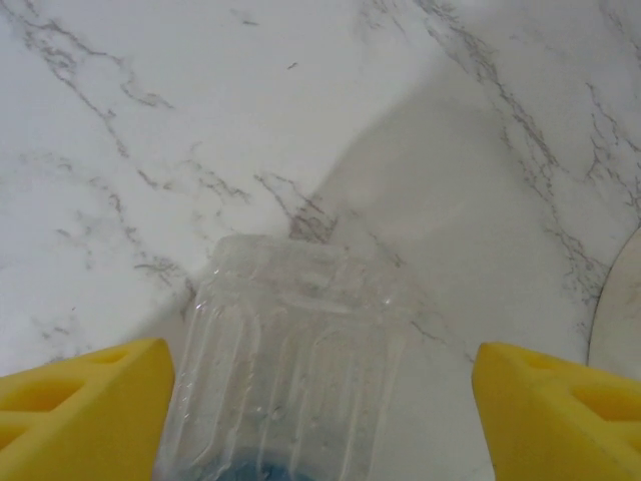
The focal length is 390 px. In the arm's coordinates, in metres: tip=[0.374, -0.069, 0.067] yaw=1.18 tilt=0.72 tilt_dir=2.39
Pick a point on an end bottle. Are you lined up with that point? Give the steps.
End bottle: at (290, 351)
Going straight down, the gripper lands at: (279, 338)
Gap right in the picture ≈ 0.005 m
Gap up in the picture ≈ -0.004 m
Picture right, in the arm's axes = (cos(yaw), sin(yaw)) = (cos(1.18), sin(1.18)) = (0.381, 0.925)
Picture up, in the arm's axes = (-sin(yaw), cos(yaw)) = (-0.925, 0.381)
Move = gap right · picture right + gap up · picture up = 0.005 · (0.381, 0.925) + (-0.004) · (-0.925, 0.381) = (0.006, 0.003) m
Target = tip + move = (0.374, -0.069) + (0.006, 0.003) = (0.380, -0.066) m
Distance to move = √(0.006² + 0.003²) = 0.007 m
Lined up (within 0.02 m)? 0.007 < 0.02, so yes
